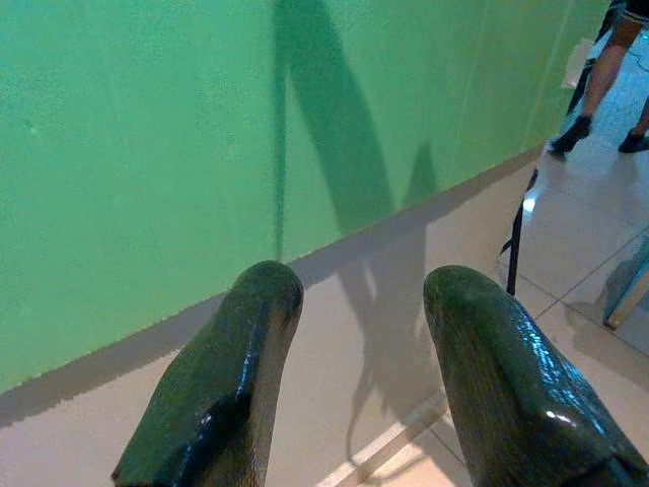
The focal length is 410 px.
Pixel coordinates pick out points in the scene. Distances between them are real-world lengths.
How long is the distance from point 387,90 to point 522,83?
0.164 m

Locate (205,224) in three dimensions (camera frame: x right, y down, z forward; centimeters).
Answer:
(-6.9, -1.0, 23.2)

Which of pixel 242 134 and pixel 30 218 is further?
pixel 242 134

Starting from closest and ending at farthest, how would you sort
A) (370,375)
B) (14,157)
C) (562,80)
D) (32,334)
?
(14,157) → (32,334) → (562,80) → (370,375)

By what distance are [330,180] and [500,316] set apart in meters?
0.208

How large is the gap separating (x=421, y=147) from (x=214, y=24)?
0.176 metres

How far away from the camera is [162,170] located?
0.663ft

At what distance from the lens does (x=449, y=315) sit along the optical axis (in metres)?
0.084

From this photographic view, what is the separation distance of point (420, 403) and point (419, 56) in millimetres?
664

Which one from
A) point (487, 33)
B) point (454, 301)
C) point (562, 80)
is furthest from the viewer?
point (562, 80)

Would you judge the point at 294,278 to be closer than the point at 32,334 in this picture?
Yes

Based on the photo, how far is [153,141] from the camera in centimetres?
19.3

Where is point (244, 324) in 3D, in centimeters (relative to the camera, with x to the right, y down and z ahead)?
(-1.4, 1.4, 7.1)

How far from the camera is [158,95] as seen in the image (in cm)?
18.4

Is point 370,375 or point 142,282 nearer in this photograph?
point 142,282

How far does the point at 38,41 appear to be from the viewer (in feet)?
0.496

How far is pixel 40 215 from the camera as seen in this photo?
18.0cm

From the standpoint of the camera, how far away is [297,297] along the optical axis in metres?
0.097

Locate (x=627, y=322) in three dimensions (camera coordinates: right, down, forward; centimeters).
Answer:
(73.2, 19.4, 100.9)

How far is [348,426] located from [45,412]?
17.17 inches

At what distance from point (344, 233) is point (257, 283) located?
221 mm

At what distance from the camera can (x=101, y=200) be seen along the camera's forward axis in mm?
192

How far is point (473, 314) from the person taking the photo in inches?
2.94
